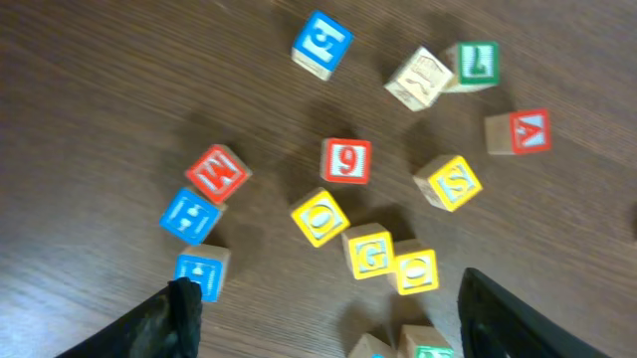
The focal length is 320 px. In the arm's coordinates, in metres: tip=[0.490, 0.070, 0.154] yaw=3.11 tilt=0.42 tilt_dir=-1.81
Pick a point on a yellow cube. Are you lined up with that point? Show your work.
Yellow cube: at (319, 218)
Spot straight below the gripper: (300, 218)
Gap right in the picture ≈ 0.014 m
Gap up in the picture ≈ 0.000 m
Picture right, in the arm's axes = (cos(yaw), sin(yaw)) = (cos(3.11), sin(3.11)) = (-1.000, 0.032)
Picture up, in the arm's axes = (-sin(yaw), cos(yaw)) = (-0.032, -1.000)
Move = gap right × picture right + gap up × picture up = 0.014 × (-1.000, 0.032) + 0.000 × (-0.032, -1.000) = (-0.014, 0.000) m
Target = tip + move = (0.490, 0.070) + (-0.014, 0.000) = (0.476, 0.070) m
Length of the move = √((-0.014)² + 0.000²) = 0.014 m
Lined up (within 0.02 m)? 0.014 < 0.02, so yes
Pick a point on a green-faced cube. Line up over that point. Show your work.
Green-faced cube: at (472, 58)
Spot straight below the gripper: (300, 218)
Gap right in the picture ≈ 0.121 m
Gap up in the picture ≈ 0.116 m
Picture right, in the arm's axes = (cos(yaw), sin(yaw)) = (cos(3.11), sin(3.11)) = (-1.000, 0.032)
Picture up, in the arm's axes = (-sin(yaw), cos(yaw)) = (-0.032, -1.000)
Move = gap right × picture right + gap up × picture up = 0.121 × (-1.000, 0.032) + 0.116 × (-0.032, -1.000) = (-0.125, -0.112) m
Target = tip + move = (0.490, 0.070) + (-0.125, -0.112) = (0.365, -0.042) m
Length of the move = √((-0.125)² + (-0.112)²) = 0.168 m
Lined up to begin with (within 0.02 m)? 0.168 ≥ 0.02, so no
